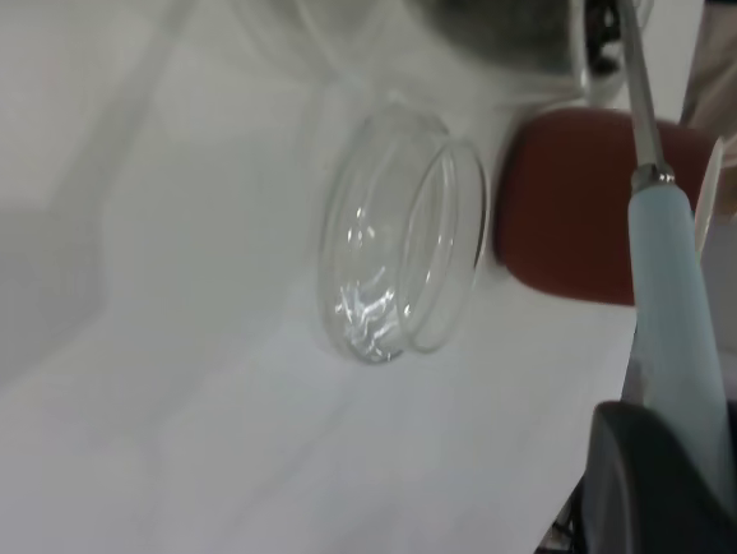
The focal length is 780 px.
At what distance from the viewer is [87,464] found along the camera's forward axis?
175 mm

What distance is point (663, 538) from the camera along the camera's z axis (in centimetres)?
8.0

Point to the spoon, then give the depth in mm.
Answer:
(675, 298), 119 mm

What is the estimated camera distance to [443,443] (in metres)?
0.383

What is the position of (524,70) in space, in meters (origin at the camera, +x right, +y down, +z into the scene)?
(0.035, -0.047, 0.177)

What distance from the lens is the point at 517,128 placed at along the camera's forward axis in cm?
36.9

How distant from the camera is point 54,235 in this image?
0.153 metres

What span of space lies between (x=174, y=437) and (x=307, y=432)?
6.8cm

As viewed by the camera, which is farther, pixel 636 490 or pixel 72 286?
pixel 72 286

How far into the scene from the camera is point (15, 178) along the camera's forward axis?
0.469ft

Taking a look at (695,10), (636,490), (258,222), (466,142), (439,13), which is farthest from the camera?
(695,10)

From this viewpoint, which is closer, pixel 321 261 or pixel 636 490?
pixel 636 490

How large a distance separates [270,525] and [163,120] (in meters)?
0.142

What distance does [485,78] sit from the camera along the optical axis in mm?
323

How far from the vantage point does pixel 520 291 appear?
442 mm

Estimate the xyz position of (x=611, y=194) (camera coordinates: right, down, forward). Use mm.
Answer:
(105, -36, 338)

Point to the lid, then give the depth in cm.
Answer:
(401,252), 29.0 cm

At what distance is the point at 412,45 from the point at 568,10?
0.115 meters

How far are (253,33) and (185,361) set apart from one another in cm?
8.2
